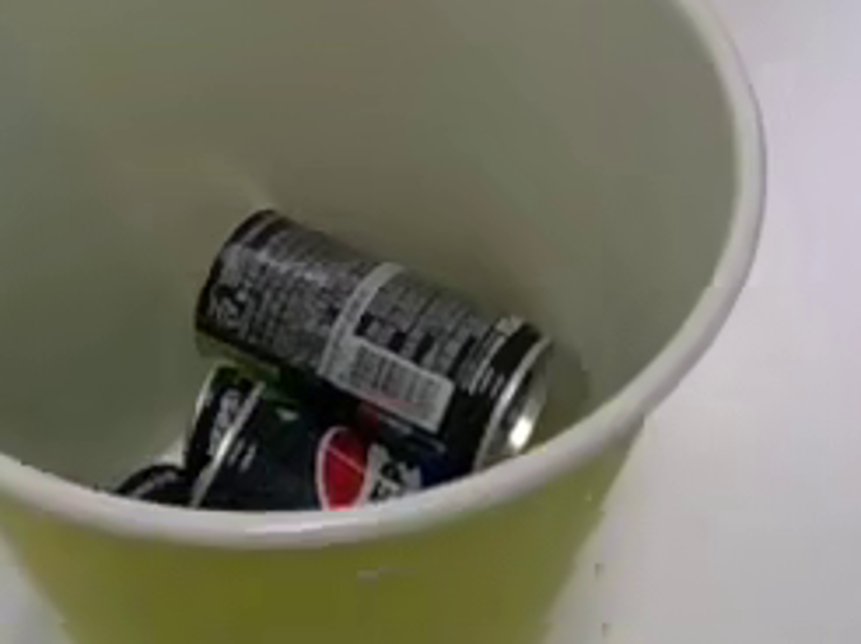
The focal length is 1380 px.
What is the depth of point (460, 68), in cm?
39.1
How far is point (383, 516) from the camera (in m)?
0.24
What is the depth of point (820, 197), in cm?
57.4
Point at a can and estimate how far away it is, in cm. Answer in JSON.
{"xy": [390, 341], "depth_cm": 39.9}
